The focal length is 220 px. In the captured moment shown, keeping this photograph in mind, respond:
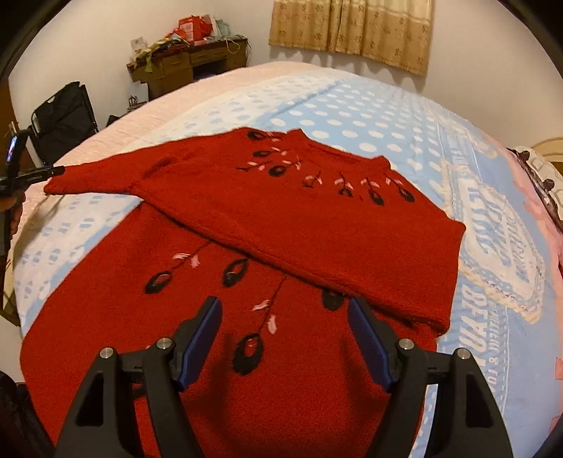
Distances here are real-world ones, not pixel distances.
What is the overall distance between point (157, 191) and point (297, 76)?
784 millimetres

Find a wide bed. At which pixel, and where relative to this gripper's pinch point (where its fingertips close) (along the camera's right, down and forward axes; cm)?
(352, 116), offset (15.7, -32.8, 29.5)

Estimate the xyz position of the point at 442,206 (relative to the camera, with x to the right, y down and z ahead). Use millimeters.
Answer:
(231, -53, 251)

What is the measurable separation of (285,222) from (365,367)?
14.1cm

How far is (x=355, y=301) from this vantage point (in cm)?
10.2

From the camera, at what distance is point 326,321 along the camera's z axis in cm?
14.8

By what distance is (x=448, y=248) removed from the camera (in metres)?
0.194

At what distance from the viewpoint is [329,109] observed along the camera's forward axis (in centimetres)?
44.7

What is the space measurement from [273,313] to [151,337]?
0.097 m

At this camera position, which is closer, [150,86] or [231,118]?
[231,118]

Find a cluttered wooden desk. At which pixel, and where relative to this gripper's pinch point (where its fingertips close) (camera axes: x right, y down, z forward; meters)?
[190,67], offset (-0.821, -1.564, 1.153)

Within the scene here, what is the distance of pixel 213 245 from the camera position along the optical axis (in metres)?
0.191

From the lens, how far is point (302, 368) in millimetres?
124

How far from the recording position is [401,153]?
331mm

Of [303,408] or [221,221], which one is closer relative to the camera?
[303,408]

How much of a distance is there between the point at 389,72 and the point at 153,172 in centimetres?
212.9

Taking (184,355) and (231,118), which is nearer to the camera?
(184,355)

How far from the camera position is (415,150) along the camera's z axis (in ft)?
1.131

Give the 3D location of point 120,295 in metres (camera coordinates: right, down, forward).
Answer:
(-0.145, 0.047, 0.147)
